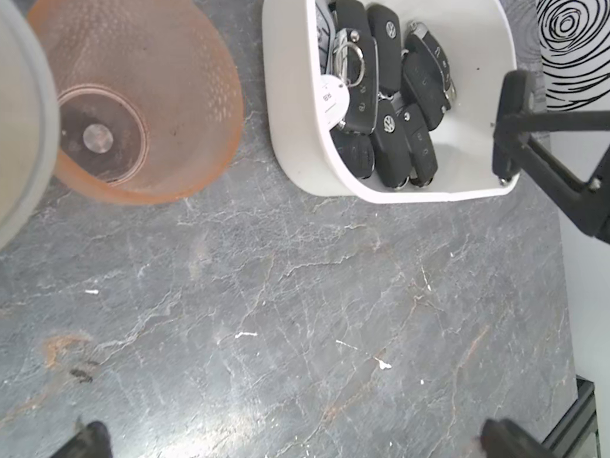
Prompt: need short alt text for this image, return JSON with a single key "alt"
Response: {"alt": "Overhead view of a white bin of black car keys beside a translucent orange cup on a grey marbled surface"}

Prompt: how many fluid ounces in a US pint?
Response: A US pint is 16 US fluid ounces.

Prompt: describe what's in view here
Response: A grey marbled surface seen from above, with an orange translucent cup and part of a pale round container at the upper left. A white bin holding a pile of black car keys sits at the top. Dark gripper-like parts show at the edges, and small white scraps and marks are scattered on the surface.

Prompt: Which is nearer in depth, pixel (259, 72) or pixel (358, 332)?
Response: pixel (259, 72)

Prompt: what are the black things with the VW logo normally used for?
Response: They're car keys, used to lock, unlock and start a car.

